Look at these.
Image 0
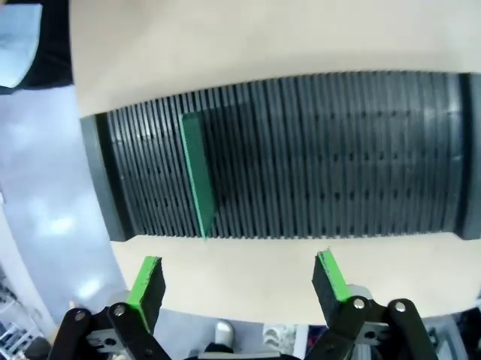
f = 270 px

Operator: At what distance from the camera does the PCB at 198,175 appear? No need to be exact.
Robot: The PCB at 198,175 lies at roughly 265 millimeters from the camera.
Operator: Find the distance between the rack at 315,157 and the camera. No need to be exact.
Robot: The z-distance from the camera to the rack at 315,157 is 268 millimeters.
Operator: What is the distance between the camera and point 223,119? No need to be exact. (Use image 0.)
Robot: In camera coordinates, point 223,119 has a depth of 284 millimeters.
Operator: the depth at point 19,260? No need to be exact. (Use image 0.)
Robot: The range from the camera to point 19,260 is 2128 millimeters.
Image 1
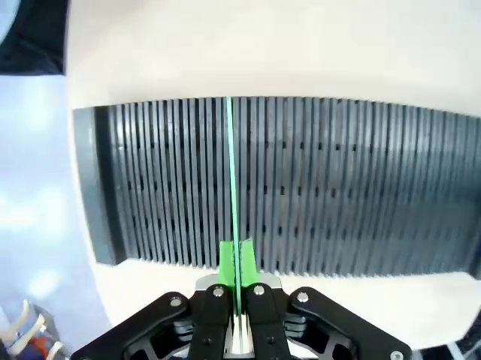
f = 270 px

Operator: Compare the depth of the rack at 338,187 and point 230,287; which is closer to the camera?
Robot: In this photo, of the rack at 338,187 and point 230,287, the one closer to the camera is point 230,287.
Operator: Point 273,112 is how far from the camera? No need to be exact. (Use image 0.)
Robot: The photo places point 273,112 at a depth of 266 millimeters.
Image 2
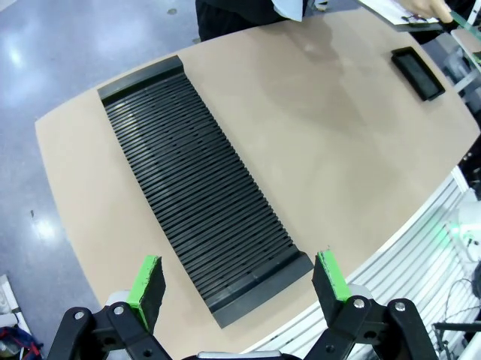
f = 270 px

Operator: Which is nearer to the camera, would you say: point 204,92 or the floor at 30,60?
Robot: In this photo, of point 204,92 and the floor at 30,60, the one closer to the camera is point 204,92.
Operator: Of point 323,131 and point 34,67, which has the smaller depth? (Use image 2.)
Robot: Looking at point 323,131 and point 34,67, the camera sits closer to point 323,131.
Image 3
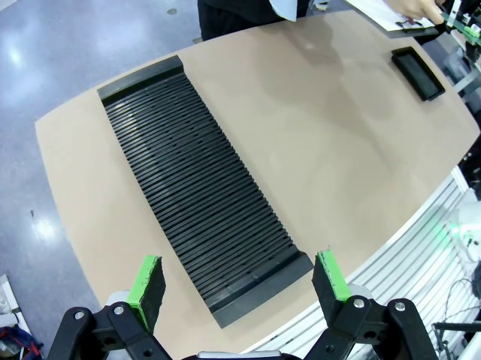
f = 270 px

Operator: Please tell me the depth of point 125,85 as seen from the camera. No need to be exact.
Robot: The camera sees point 125,85 at a depth of 472 millimeters.
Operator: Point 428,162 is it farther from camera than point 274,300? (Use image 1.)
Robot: Yes
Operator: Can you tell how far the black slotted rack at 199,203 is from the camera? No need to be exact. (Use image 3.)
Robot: The photo places the black slotted rack at 199,203 at a depth of 448 millimeters.
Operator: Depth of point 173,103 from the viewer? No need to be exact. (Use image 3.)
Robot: In camera coordinates, point 173,103 has a depth of 497 millimeters.
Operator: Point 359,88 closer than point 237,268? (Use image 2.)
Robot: No
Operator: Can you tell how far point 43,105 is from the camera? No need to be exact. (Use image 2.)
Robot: Seen from the camera, point 43,105 lies at a depth of 1316 millimeters.
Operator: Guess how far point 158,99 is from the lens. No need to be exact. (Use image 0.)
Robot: Relative to the camera, point 158,99 sits at a depth of 298 millimeters.
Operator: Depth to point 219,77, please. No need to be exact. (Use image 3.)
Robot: Looking through the camera, point 219,77 is about 560 millimeters away.
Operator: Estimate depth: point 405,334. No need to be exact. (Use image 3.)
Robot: Point 405,334 sits 73 millimeters from the camera.
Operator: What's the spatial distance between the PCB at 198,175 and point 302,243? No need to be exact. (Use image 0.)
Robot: The distance separating the PCB at 198,175 and point 302,243 is roughly 155 millimeters.
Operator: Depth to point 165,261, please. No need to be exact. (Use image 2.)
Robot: From the lens, point 165,261 is about 427 millimeters away.
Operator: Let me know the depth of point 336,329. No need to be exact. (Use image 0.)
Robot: In camera coordinates, point 336,329 has a depth of 80 millimeters.
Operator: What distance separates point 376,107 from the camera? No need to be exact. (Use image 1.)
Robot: The range from the camera to point 376,107 is 214 millimeters.
